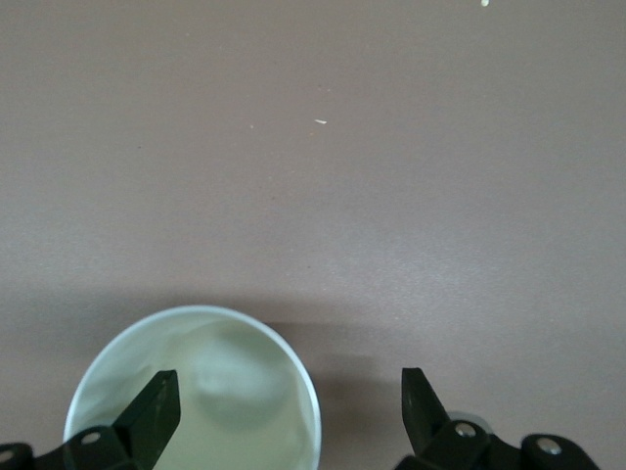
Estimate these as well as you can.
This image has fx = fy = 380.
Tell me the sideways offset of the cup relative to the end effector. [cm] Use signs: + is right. -2.2
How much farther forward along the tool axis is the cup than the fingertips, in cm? 2.2
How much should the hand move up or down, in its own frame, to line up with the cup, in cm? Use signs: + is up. -2.4
